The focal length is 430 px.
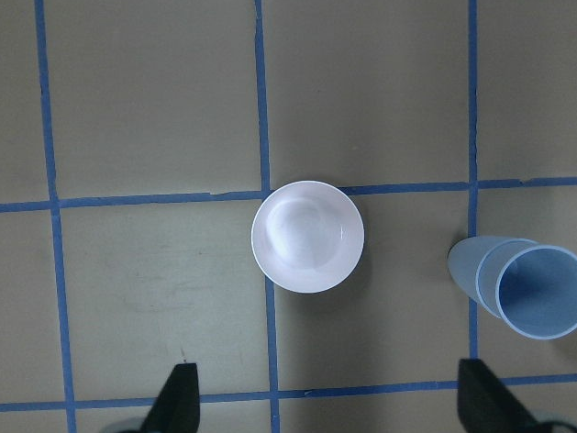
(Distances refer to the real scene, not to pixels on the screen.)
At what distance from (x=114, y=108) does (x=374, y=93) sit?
294 mm

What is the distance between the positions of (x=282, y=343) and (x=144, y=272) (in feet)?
0.60

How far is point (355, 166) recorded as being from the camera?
0.49 metres

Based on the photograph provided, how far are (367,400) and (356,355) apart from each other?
59mm

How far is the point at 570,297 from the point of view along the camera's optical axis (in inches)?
15.68

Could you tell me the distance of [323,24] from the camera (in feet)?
1.56

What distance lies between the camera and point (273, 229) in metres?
0.49

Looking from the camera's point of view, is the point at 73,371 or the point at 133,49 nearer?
the point at 133,49

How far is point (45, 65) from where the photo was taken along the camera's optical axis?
0.48 meters

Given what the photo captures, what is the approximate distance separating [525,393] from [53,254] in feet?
1.94

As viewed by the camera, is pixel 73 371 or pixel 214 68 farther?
pixel 73 371

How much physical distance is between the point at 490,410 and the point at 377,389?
43.4cm

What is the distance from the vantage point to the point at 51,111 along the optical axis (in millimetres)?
485

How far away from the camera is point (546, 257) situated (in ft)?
1.36

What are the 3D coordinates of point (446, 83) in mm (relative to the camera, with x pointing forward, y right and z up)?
(485, 180, 152)

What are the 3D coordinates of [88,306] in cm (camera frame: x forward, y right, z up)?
(50.9, -23.5, -10.6)

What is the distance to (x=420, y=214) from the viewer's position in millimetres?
501

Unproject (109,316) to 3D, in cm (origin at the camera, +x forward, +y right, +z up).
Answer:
(51.0, -21.1, -11.7)

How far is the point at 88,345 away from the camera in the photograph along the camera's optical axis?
1.687 feet

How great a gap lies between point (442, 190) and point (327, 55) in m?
0.20
